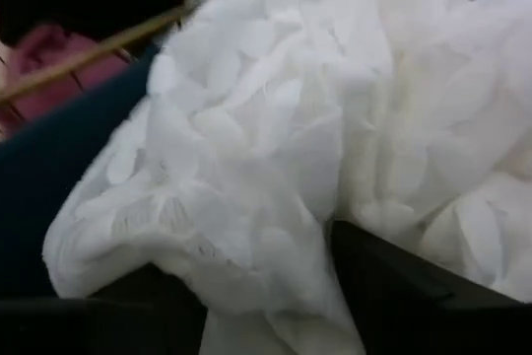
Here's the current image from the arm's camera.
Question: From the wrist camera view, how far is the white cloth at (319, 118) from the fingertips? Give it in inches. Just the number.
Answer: 1.8

